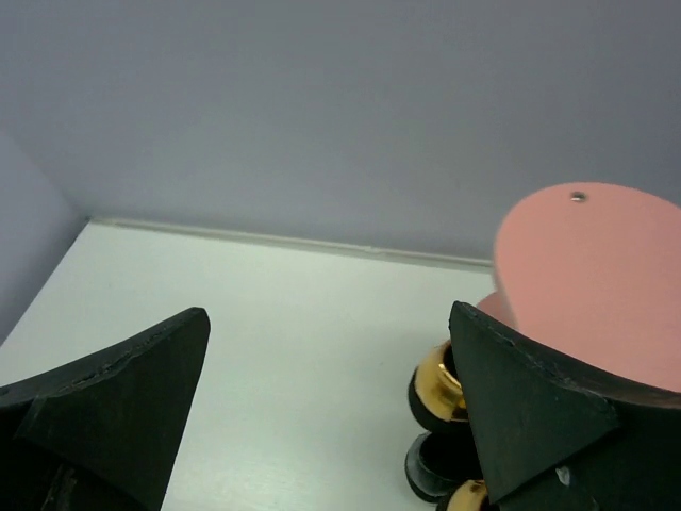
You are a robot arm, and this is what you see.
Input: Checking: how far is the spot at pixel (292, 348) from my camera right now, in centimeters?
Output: 67.7
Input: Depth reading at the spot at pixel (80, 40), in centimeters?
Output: 54.0
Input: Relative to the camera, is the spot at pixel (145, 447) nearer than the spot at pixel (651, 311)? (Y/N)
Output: Y
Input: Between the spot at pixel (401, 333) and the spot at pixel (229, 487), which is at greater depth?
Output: spot at pixel (401, 333)
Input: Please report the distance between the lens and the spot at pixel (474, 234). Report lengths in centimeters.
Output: 70.0
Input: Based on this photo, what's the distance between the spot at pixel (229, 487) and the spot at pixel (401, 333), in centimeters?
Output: 33.2
